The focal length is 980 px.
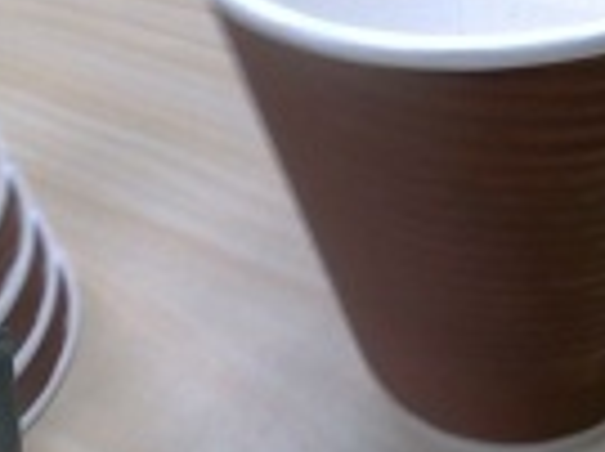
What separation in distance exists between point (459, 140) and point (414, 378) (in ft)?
0.23

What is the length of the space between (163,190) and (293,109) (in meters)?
0.14

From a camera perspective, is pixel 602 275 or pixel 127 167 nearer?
pixel 602 275

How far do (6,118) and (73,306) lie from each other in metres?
0.09

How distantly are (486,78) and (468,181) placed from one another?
0.060ft

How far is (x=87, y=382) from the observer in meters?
0.22

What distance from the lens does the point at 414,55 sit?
4.31 inches

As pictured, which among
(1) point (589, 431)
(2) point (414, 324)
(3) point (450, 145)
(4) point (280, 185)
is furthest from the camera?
(4) point (280, 185)

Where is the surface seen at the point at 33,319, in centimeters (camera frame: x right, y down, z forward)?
(-5.7, 2.0, 20.7)

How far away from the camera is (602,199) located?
129 mm

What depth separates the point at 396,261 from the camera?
146 millimetres

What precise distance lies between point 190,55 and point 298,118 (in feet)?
0.59

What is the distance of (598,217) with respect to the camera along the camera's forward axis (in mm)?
132

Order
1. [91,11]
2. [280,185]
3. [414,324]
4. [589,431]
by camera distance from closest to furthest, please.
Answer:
[414,324] → [589,431] → [280,185] → [91,11]

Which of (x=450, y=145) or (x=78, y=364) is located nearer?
(x=450, y=145)

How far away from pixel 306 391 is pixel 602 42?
4.74 inches

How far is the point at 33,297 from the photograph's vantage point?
0.679 ft

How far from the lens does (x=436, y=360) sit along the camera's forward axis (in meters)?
0.17

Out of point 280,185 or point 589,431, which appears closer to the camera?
point 589,431

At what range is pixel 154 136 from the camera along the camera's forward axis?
0.28 meters

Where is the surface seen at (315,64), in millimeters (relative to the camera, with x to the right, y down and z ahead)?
(2, -19, 117)

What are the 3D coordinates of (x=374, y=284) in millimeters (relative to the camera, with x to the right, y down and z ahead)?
(12, 10, 157)

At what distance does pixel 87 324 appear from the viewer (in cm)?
23.4
